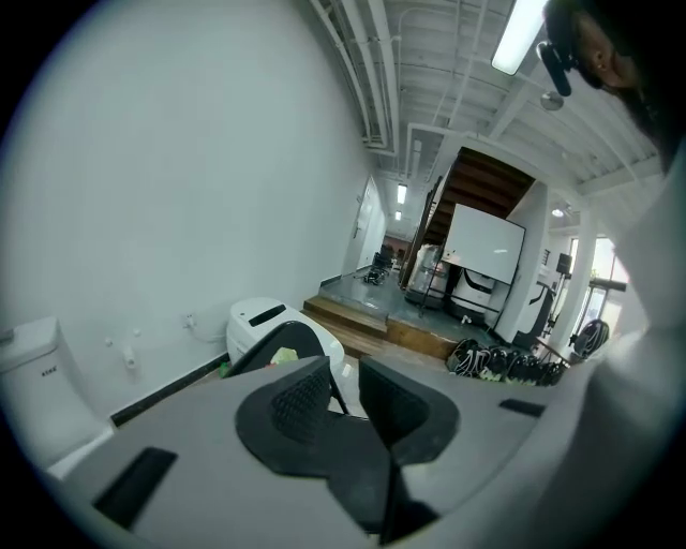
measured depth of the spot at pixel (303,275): 177 cm.
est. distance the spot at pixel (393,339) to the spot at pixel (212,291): 185 cm.
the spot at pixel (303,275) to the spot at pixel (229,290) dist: 92 cm.
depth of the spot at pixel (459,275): 261 cm.
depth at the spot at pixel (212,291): 77 cm.
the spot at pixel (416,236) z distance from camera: 368 cm.
